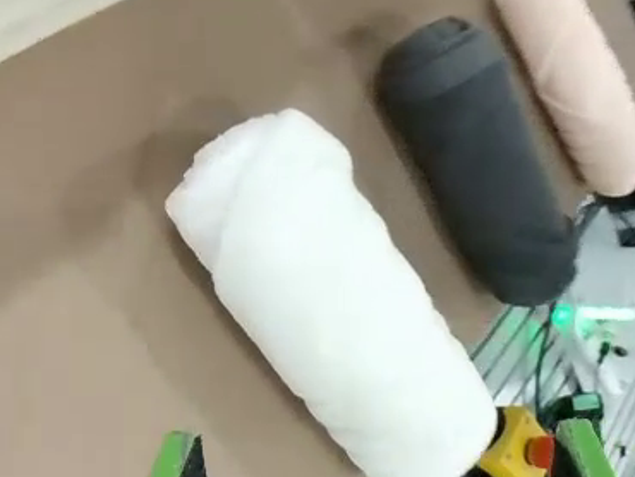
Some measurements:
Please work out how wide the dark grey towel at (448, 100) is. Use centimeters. 7.2
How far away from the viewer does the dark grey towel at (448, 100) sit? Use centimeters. 36.8
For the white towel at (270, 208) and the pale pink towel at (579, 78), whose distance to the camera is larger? pale pink towel
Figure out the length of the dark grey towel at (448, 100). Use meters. 0.201
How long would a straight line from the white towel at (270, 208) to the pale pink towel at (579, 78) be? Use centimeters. 34.5
